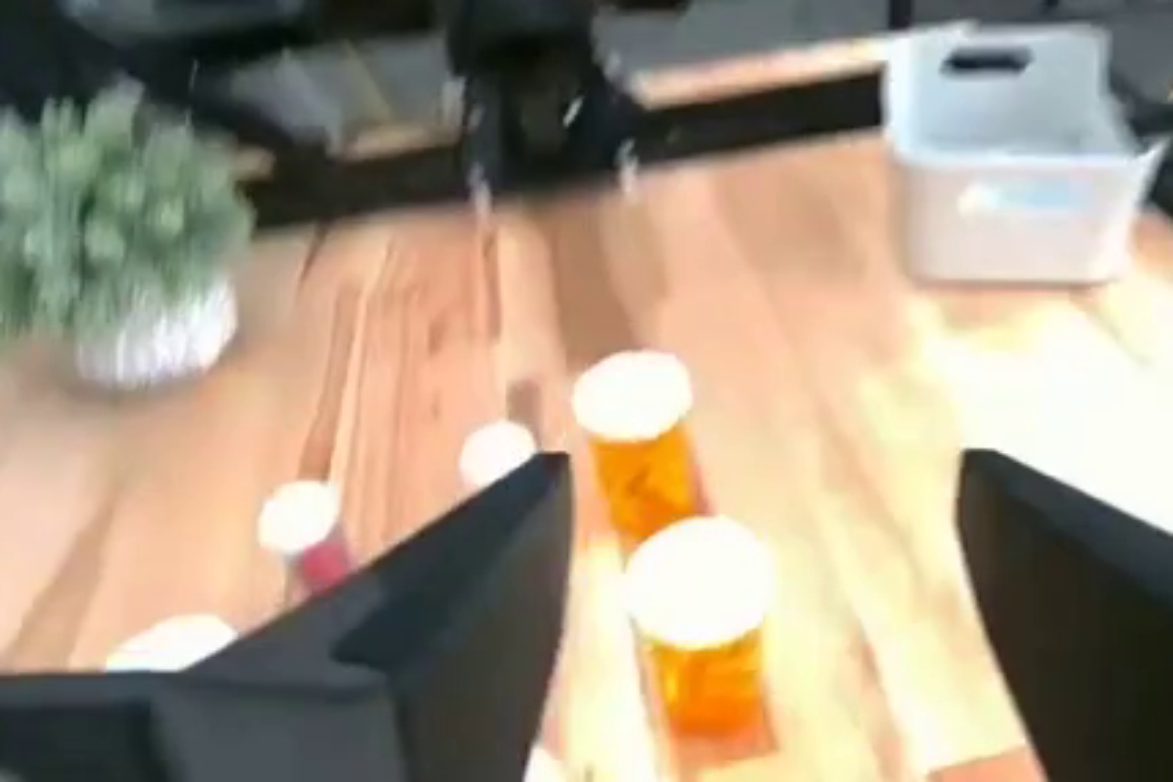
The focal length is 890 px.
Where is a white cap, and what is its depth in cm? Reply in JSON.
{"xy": [302, 512], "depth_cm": 33.2}
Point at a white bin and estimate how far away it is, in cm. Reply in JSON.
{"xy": [1023, 168], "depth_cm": 45.4}
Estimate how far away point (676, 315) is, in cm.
51.1
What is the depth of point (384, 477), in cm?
42.6
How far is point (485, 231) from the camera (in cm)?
61.0
